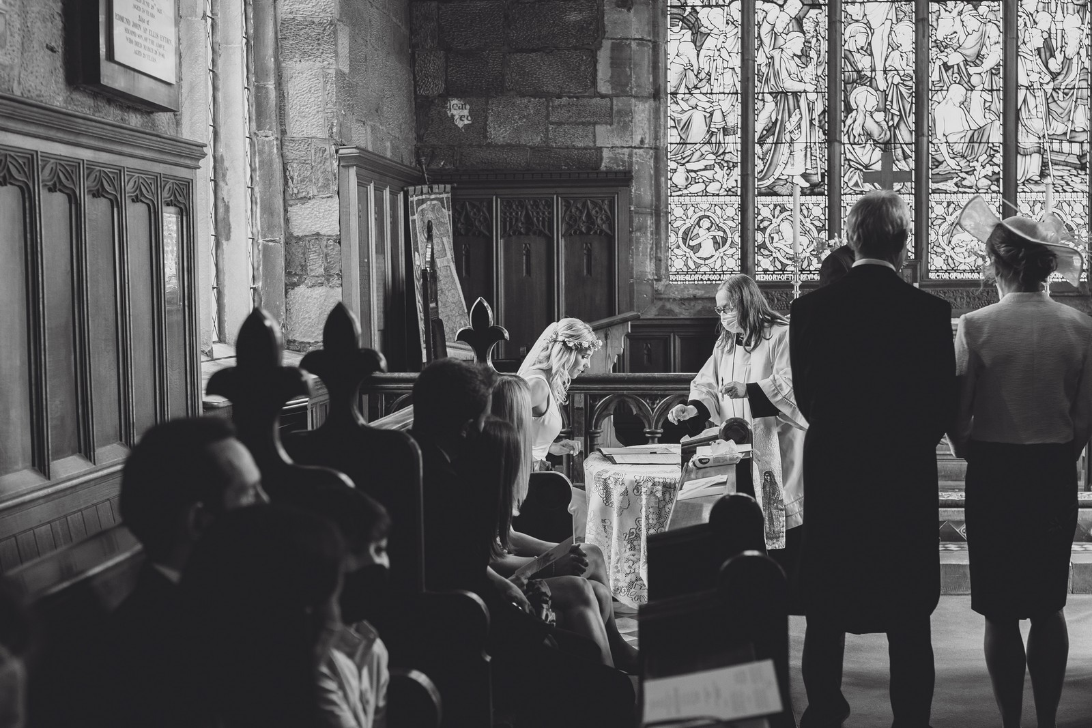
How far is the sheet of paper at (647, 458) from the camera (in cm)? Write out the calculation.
Edges: (605, 456), (680, 456)
Physical size ~ 26.8 cm
Size in the image = 680 - 605 = 75 px
Focal length ~ 1040 px
Distance from the camera = focal length * physical size / size in the image = 1040 * 26.8 / 75 = 371.6 cm
